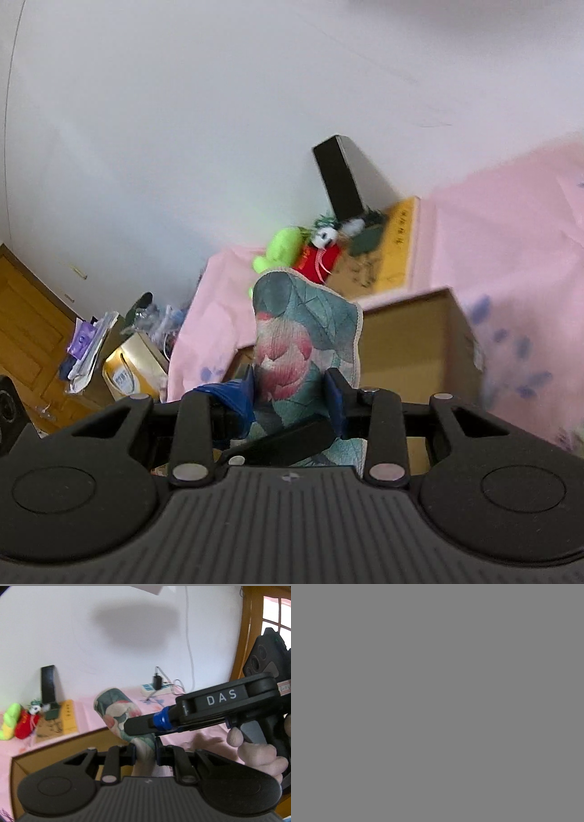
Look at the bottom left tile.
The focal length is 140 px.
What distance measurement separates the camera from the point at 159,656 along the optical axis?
2.396 ft

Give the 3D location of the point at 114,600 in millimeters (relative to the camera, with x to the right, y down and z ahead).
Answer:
(-157, -470, 444)

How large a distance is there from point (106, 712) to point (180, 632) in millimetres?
764

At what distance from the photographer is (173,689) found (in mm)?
747

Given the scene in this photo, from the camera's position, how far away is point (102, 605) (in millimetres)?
433

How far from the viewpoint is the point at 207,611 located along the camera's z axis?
2.359 feet

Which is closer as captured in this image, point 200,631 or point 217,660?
point 200,631

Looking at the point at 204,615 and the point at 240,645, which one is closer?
the point at 204,615

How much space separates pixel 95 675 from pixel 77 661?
116 mm

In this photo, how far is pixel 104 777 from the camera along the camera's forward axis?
2.37 inches

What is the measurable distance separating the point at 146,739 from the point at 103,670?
56.4 cm

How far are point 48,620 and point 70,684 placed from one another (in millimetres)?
321

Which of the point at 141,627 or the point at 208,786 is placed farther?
the point at 141,627

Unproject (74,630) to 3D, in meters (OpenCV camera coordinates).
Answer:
(-0.316, -0.317, 0.434)

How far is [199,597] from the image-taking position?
627 mm

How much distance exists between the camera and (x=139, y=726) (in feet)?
0.407

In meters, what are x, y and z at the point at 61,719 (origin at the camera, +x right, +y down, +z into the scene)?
(-0.352, 0.051, 0.455)

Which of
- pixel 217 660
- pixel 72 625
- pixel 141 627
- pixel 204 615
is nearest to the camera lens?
pixel 72 625

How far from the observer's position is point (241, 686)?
0.233ft

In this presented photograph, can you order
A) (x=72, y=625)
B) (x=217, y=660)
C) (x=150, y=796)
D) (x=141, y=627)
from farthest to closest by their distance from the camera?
(x=217, y=660) > (x=141, y=627) > (x=72, y=625) > (x=150, y=796)

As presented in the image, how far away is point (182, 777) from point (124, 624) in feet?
2.115

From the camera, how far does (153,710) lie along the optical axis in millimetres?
576

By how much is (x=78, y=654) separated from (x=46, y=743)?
385mm
